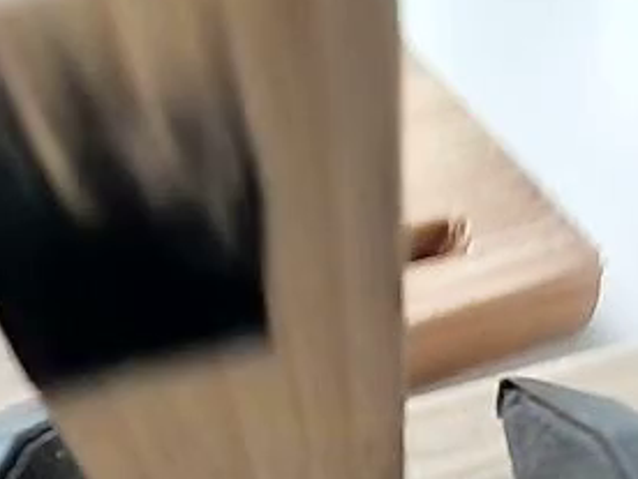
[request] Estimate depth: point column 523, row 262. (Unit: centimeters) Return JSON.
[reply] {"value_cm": 17.7}
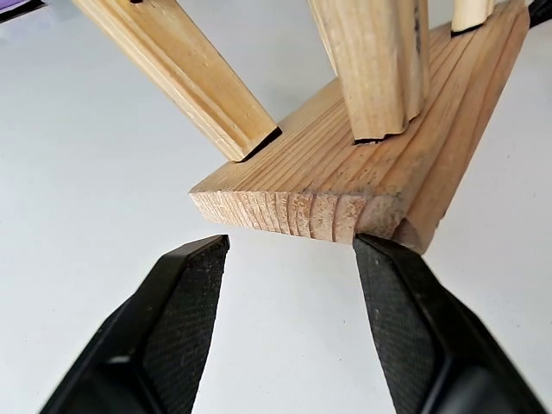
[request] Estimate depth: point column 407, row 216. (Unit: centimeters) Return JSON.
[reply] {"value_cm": 8.6}
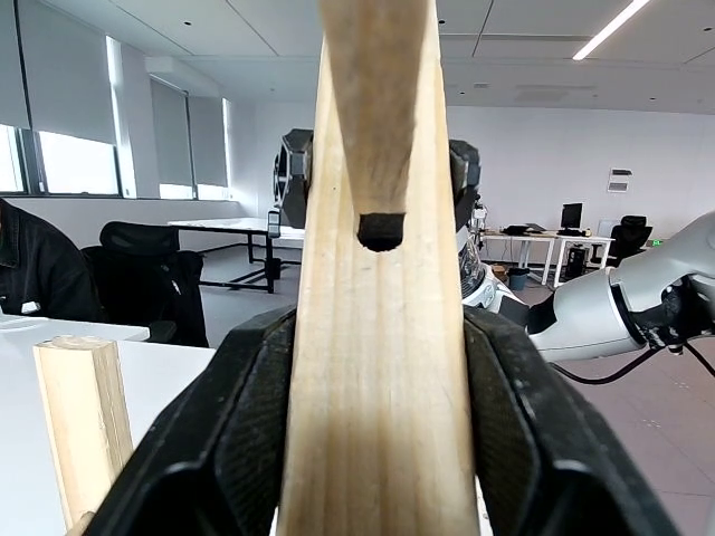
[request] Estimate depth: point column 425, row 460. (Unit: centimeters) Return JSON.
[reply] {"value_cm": 6.7}
